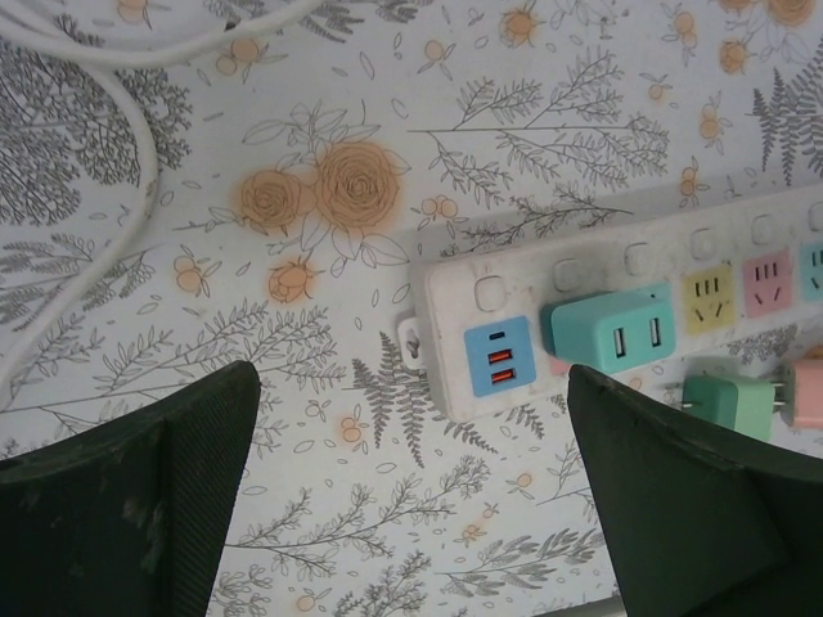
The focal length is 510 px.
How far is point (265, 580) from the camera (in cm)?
25.7
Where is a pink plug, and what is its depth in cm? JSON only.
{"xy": [806, 391], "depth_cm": 30.7}
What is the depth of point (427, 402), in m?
0.269
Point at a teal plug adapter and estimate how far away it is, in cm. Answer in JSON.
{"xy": [611, 325], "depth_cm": 20.5}
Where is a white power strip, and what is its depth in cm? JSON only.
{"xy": [606, 270], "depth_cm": 25.3}
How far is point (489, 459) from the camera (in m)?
0.283
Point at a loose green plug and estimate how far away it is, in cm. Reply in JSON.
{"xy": [729, 400], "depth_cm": 29.1}
